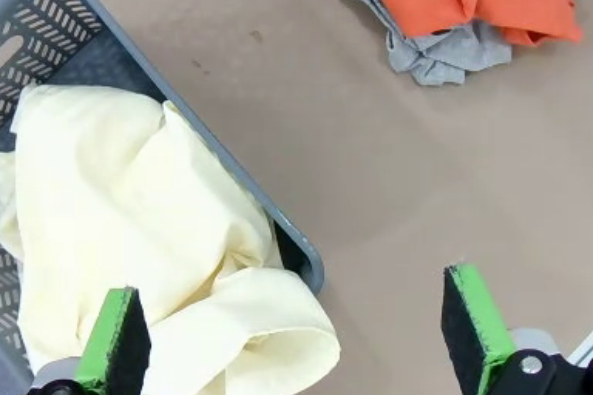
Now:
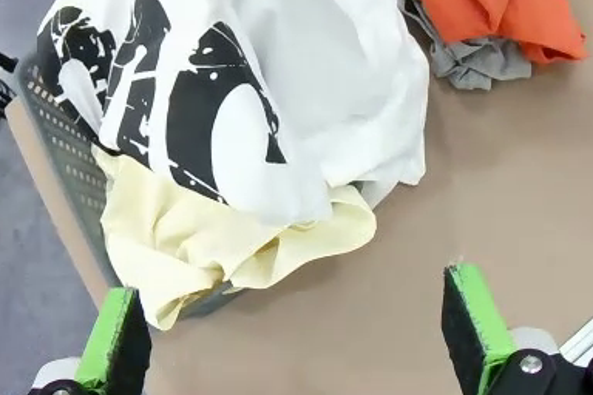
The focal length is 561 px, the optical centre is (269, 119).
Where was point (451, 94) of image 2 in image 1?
[416, 91]
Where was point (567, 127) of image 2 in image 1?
[557, 118]
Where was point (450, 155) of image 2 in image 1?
[420, 169]
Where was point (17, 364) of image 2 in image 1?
out of view
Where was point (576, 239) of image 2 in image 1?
[571, 252]
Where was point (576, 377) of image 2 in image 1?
on the gripper
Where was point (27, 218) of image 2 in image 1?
out of view
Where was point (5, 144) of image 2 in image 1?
out of view
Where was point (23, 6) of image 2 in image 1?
out of view
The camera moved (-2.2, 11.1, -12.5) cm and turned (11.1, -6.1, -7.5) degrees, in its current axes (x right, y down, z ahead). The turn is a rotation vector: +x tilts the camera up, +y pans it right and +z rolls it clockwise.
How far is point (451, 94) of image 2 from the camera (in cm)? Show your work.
In image 1: (416, 91)
Lens distortion: too large to triangulate
Depth by eye ≈ 57.2 cm
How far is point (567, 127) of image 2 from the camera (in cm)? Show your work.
In image 1: (557, 118)
Lens distortion: too large to triangulate
Depth by eye ≈ 53.8 cm
